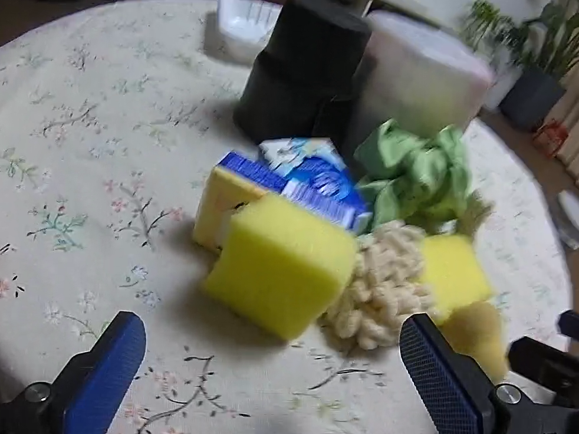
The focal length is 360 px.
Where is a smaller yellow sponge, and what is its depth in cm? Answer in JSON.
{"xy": [285, 264], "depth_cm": 14.2}
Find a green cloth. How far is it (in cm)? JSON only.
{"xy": [415, 179], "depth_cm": 22.8}
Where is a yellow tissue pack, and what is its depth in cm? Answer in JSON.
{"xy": [455, 278], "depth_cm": 21.2}
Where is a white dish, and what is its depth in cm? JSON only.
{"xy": [245, 22], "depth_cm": 48.1}
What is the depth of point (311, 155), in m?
0.241
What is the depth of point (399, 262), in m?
0.184
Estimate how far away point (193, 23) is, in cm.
42.4
